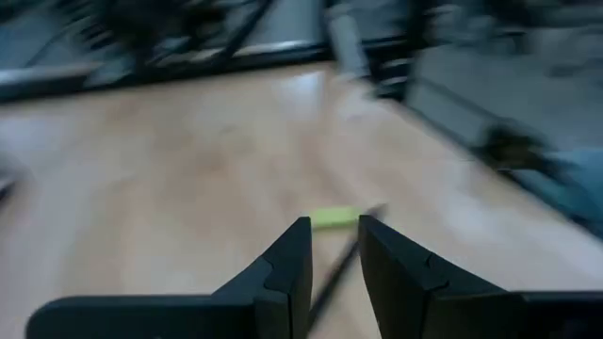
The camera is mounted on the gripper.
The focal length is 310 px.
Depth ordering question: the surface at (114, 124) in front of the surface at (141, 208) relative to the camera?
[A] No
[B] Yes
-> A
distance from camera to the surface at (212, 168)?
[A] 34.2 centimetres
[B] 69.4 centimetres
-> A
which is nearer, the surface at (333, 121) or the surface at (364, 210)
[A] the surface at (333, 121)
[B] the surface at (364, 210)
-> B
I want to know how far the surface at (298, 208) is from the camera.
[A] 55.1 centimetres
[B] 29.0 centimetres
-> B
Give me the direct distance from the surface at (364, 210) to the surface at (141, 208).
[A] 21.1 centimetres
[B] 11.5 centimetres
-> A
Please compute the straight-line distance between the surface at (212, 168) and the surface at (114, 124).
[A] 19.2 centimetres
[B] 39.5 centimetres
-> A
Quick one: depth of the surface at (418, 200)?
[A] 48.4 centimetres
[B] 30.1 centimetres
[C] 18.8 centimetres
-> B
